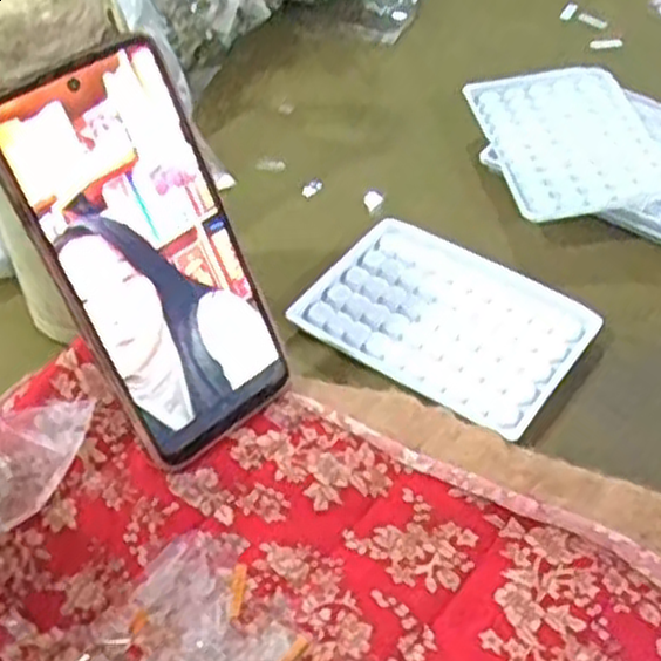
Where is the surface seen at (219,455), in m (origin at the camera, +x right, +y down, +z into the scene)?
(-0.049, 0.055, 0.397)

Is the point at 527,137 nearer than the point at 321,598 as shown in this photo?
No

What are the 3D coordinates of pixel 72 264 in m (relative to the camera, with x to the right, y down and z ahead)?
(-0.098, -0.025, 0.345)

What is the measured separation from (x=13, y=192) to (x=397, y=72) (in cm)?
36.3

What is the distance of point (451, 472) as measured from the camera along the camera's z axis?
378mm

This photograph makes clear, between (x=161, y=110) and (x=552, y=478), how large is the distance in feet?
0.73

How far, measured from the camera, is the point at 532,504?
36.7cm

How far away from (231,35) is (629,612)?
457 millimetres

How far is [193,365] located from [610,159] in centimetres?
28.4

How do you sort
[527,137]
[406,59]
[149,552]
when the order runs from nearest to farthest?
[149,552] < [527,137] < [406,59]

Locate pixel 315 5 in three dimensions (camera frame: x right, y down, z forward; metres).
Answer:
(-0.011, -0.240, 0.671)

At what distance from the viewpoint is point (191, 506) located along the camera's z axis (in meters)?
0.38

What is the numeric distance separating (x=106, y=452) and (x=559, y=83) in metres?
0.37

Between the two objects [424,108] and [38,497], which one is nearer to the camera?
[38,497]

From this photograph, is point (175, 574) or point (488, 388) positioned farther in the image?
point (488, 388)

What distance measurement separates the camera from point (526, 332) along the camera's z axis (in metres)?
0.45

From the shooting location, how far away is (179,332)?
37.8cm

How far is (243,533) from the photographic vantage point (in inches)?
14.52

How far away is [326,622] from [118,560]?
8.7 centimetres

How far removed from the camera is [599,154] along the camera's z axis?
52.5cm

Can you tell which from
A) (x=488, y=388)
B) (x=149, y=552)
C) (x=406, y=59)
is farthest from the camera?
(x=406, y=59)

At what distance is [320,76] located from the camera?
640 millimetres

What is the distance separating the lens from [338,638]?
336 millimetres
